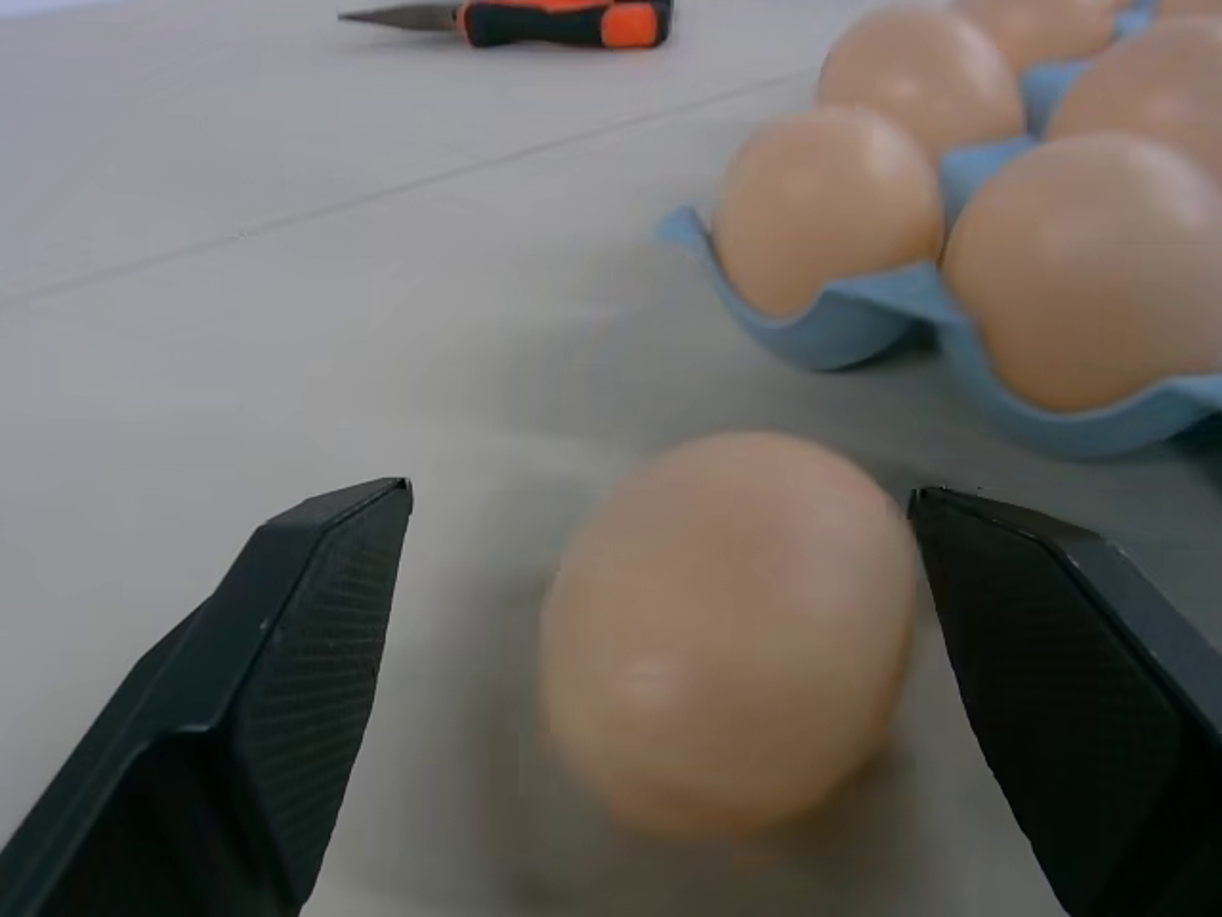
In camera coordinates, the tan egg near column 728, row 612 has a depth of 3 inches.
